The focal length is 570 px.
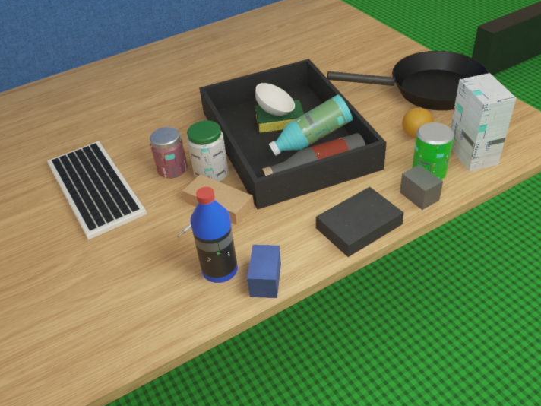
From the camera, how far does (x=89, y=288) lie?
1068mm

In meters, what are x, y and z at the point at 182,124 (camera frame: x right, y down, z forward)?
(-0.222, -0.199, 1.442)

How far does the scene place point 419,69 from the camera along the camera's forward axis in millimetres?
1541

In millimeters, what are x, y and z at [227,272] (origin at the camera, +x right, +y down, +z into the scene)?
(-79, 128, 1046)

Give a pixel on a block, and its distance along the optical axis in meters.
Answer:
(264, 271), 1.002 meters

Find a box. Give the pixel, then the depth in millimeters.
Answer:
[223, 195], 1182 millimeters

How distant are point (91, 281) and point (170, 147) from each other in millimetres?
333

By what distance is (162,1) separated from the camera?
1.719m

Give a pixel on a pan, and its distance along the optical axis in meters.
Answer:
[424, 77], 1.516 meters

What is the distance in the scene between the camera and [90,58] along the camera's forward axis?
5.574 feet

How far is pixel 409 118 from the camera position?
1302 millimetres

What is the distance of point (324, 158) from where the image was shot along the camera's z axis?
1185 mm

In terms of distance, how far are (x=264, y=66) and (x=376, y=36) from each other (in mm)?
361

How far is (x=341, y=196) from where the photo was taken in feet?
3.962

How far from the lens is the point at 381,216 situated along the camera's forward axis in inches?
43.61

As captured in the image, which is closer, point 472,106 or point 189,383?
point 472,106

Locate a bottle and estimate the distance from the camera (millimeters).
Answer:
[313,125], 1208 millimeters

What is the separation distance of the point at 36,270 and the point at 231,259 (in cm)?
39.7

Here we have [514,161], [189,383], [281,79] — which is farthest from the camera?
[189,383]

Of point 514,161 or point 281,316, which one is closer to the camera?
point 514,161

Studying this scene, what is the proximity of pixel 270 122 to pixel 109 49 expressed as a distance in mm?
652
